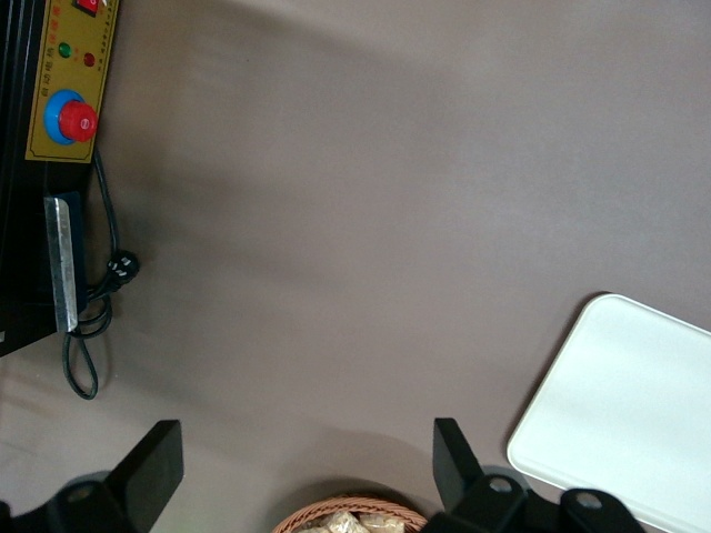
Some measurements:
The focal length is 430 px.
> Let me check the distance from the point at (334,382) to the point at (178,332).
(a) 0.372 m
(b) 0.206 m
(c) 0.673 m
b
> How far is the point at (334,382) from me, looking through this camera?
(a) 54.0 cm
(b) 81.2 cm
a
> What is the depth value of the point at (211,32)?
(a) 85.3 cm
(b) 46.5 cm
b
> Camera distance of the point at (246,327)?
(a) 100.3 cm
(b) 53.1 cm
b
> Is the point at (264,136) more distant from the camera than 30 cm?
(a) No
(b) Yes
b
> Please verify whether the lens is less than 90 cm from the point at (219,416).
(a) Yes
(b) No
a
